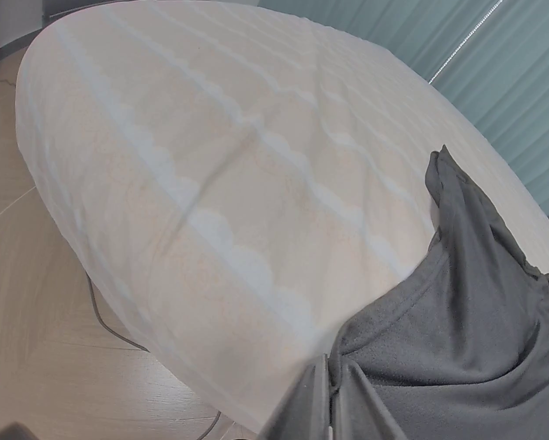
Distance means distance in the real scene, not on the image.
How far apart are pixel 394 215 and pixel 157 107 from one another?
0.650 feet

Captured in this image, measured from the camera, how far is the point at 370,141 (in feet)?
0.732

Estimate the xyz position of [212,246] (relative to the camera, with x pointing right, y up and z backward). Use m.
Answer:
(-0.031, -0.013, -0.112)

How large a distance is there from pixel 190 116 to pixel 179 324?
0.446 feet

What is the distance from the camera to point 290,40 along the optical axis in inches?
14.23

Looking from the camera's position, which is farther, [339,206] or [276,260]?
[339,206]

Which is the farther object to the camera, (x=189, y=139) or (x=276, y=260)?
(x=189, y=139)

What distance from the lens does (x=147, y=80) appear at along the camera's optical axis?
6.68 inches

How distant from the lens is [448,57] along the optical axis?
0.998 m

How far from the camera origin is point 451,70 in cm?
103.2

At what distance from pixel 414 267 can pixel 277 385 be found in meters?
0.122

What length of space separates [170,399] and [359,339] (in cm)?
46.7

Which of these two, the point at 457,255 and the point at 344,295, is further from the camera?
the point at 457,255

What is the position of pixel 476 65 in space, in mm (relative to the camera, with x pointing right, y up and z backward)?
(1160, 1027, -901)

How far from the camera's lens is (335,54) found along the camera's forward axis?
0.415 metres

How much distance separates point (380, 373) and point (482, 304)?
0.126 m

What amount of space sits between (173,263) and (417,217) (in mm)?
190

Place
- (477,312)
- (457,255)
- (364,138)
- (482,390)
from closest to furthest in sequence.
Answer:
(482,390), (477,312), (457,255), (364,138)

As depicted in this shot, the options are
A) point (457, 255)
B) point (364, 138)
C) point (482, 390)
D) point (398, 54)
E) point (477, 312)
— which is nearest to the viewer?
point (482, 390)

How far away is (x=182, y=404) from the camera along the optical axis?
35.9cm

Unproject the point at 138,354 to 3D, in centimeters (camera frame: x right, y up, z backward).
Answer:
(-29.4, -26.2, -39.9)

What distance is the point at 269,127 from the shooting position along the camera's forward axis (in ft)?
0.570

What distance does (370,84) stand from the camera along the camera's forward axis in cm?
35.8
